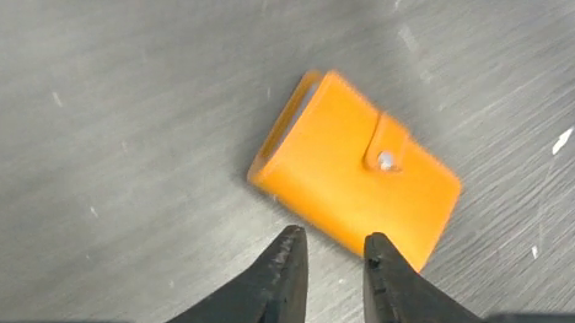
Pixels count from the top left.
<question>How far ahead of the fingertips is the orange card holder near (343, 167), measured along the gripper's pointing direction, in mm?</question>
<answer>94mm</answer>
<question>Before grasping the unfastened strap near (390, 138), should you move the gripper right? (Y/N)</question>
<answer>Y</answer>
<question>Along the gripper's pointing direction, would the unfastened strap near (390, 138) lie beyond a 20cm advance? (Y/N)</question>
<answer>N</answer>
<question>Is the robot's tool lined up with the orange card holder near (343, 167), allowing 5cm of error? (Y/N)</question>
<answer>N</answer>
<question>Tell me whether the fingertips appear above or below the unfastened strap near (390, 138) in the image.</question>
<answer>below</answer>
